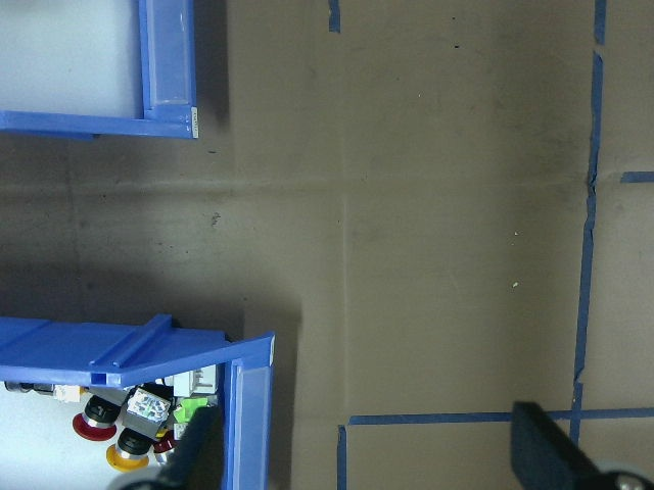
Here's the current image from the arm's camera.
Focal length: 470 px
Question: Say the depth of the spot at (598, 136).
Answer: 44 cm

Question: Say the depth of the spot at (606, 138).
Answer: 44 cm

Question: Say the depth of the spot at (533, 434).
Answer: 13 cm

Question: Say the depth of the spot at (363, 95).
Answer: 43 cm

Question: Say the depth of the spot at (72, 181).
Answer: 44 cm

Question: Say the depth of the spot at (200, 145).
Answer: 44 cm

Question: In the actual world, the spot at (598, 136) is how far from the spot at (72, 181)?
Answer: 49 cm

Question: What is the depth value of the spot at (585, 238)?
Answer: 45 cm

